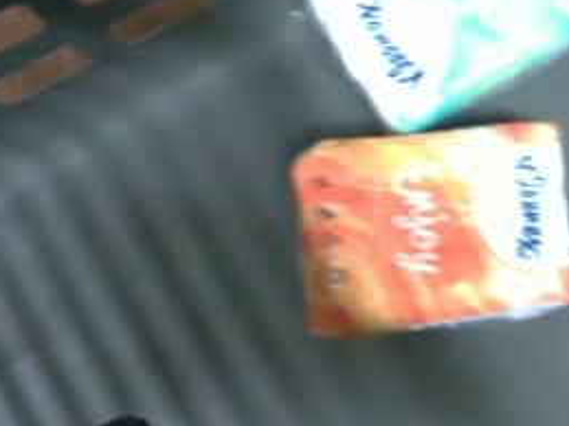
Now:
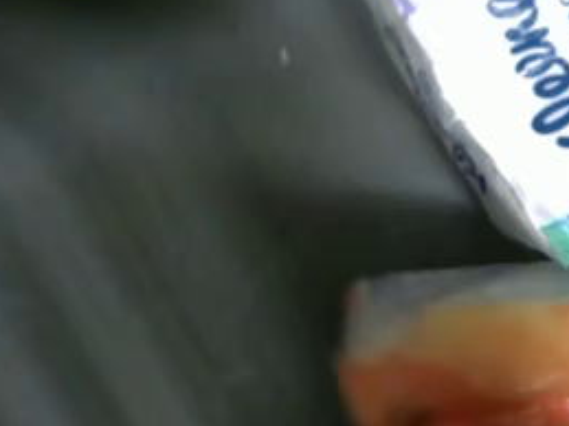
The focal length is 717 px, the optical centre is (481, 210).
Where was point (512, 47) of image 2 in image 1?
[378, 43]
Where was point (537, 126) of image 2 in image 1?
[389, 75]
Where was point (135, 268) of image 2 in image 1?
[220, 159]
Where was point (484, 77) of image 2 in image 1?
[365, 57]
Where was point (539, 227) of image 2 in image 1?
[393, 119]
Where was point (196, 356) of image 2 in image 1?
[247, 200]
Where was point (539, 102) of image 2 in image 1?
[390, 65]
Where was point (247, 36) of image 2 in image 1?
[270, 52]
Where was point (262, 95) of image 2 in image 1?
[277, 78]
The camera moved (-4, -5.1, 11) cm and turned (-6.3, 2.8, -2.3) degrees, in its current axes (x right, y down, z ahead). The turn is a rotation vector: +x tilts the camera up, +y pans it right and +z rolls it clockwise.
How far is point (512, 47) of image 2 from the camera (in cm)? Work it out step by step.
Match in image 1: (378, 43)
Lens distortion: small
Without the rotation = (378, 43) rotated by (6.3, -2.8, 2.3) degrees = (347, -49)
Shift in x = 347 − 512 = -165 px
Pixels from centre = 347 − 481 = -134 px
Depth = (focal length × move right − pixels from centre × move ahead) / shift = (717 × (-4) − (-134) × 11) / (-165) = (-2868 − (-1474)) / (-165) = -1394 / (-165) = 8.4 cm
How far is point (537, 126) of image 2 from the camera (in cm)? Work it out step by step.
Match in image 1: (389, 75)
Lens distortion: small
Without the rotation = (389, 75) rotated by (6.3, -2.8, 2.3) degrees = (357, -15)
Shift in x = 357 − 537 = -180 px
Pixels from centre = 357 − 481 = -124 px
Depth = (focal length × move right − pixels from centre × move ahead) / shift = (717 × (-4) − (-124) × 11) / (-180) = (-2868 − (-1364)) / (-180) = -1504 / (-180) = 8.4 cm
